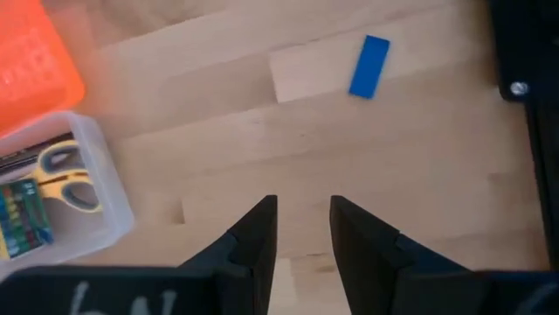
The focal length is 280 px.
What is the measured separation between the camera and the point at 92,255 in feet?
1.08

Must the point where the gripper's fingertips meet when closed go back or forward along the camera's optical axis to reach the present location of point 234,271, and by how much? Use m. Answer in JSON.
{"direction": "back", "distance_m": 0.064}

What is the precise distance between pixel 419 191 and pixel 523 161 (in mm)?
81

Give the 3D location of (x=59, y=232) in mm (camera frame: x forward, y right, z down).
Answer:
(328, -256, 87)

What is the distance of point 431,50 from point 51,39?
0.36 m

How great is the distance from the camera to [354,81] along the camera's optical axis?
0.780 feet

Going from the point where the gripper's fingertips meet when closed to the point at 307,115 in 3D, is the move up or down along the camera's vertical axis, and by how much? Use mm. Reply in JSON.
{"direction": "up", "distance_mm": 56}

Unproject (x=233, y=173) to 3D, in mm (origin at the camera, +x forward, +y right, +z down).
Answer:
(276, -44, 15)

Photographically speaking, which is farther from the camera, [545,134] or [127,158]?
[127,158]

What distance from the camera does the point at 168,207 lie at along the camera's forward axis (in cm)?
29.7

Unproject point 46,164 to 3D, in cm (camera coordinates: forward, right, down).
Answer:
(29.0, -24.0, 0.7)

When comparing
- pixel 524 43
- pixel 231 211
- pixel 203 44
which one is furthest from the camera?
pixel 231 211

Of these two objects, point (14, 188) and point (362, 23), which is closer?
point (362, 23)

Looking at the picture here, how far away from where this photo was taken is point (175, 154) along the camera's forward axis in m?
0.28

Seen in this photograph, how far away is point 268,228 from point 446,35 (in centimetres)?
23.1

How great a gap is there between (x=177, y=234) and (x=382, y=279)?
275 millimetres

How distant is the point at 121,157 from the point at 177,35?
138 mm

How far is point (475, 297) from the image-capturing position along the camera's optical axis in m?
0.04

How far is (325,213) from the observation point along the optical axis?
263mm

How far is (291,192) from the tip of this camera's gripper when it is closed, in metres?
0.16

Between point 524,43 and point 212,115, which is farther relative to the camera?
point 212,115

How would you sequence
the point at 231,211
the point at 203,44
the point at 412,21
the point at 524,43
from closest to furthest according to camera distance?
the point at 524,43 → the point at 412,21 → the point at 203,44 → the point at 231,211

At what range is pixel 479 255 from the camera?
242 mm

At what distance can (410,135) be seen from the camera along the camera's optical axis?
9.39 inches

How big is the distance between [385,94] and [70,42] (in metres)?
0.32

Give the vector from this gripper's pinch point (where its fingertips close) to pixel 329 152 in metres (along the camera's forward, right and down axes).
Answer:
(0.145, 0.035, -0.023)

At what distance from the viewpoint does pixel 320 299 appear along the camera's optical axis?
0.28 metres
